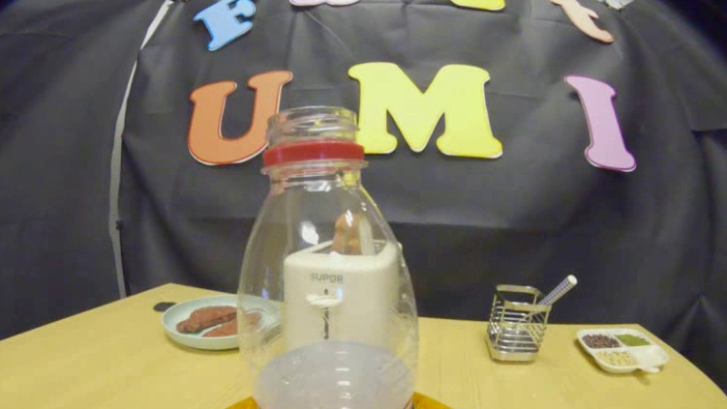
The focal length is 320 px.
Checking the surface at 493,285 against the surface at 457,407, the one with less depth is the surface at 457,407.
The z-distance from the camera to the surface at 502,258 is 23.6 inches.
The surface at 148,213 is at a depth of 33.8 inches.
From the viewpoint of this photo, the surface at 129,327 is 16.2 inches away.
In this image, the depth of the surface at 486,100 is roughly 26.1 inches.
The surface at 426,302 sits 24.4 inches from the camera.
